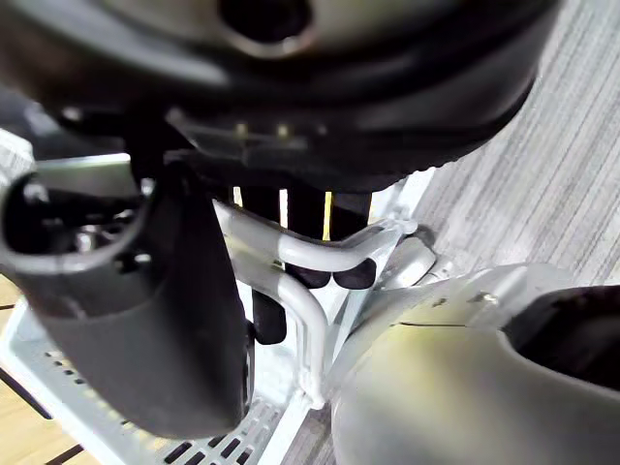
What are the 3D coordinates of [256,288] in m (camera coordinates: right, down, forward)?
(-0.018, 0.016, 0.088)

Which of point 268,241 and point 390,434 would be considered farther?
point 390,434

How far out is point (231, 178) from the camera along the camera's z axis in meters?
0.07

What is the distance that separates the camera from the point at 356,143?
54mm

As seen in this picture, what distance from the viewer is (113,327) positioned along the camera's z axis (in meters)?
0.05

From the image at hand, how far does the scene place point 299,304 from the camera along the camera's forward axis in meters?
0.09

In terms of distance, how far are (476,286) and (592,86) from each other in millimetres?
653

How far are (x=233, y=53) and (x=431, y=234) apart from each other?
2.126ft

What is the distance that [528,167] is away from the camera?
57.9cm

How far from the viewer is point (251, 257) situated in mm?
84

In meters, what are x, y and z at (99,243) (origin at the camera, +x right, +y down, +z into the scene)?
(-0.032, 0.001, 0.043)

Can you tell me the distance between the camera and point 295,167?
0.195ft

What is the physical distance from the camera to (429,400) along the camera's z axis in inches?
4.47

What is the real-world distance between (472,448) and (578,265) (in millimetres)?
661

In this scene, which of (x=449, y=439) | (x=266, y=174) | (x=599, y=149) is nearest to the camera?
(x=266, y=174)

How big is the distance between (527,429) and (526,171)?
63.9cm

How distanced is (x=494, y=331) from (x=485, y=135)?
10.0cm

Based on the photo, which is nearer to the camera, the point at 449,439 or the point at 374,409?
the point at 449,439

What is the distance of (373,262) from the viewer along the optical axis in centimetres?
12.3

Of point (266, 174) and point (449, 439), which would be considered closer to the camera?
point (266, 174)

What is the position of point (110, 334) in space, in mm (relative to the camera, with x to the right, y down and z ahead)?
(-32, 16, 46)

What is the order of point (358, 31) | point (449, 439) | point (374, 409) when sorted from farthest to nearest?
point (374, 409) > point (449, 439) > point (358, 31)

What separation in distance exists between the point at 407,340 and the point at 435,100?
0.13m
